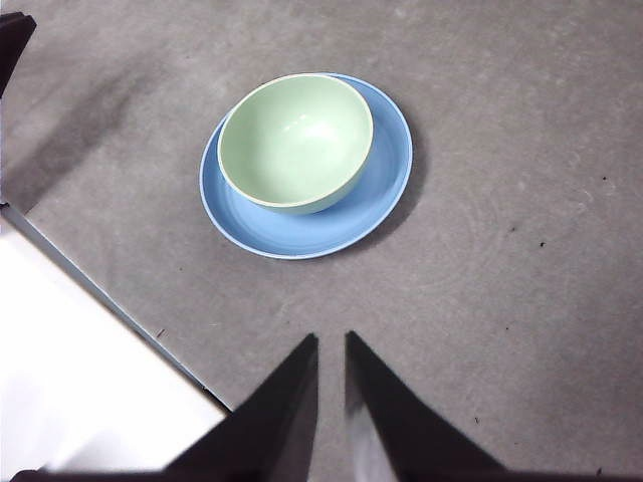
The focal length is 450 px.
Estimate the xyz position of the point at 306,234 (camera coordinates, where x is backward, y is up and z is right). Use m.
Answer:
(-0.404, 0.005, -0.020)

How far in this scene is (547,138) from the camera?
1.334 ft

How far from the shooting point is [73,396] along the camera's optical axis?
1.275 feet

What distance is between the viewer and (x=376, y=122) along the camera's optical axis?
0.436m

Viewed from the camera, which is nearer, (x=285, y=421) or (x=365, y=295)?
(x=285, y=421)

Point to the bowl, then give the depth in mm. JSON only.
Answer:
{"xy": [296, 141], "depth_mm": 441}

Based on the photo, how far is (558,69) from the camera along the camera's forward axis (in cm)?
43.4

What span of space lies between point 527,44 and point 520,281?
24.9cm

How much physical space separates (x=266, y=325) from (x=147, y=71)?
351mm

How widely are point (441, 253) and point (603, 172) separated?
153mm

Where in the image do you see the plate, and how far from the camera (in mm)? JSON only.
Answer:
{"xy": [387, 171], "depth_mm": 413}

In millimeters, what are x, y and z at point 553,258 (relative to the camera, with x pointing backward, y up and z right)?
(-363, -15, 178)

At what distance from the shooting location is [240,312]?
39.4 centimetres

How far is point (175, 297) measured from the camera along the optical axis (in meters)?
0.411

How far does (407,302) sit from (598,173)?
0.196 m

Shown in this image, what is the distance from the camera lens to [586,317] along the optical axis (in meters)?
0.341

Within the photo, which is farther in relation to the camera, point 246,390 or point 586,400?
point 246,390

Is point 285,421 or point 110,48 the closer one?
point 285,421

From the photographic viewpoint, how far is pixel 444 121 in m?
0.434
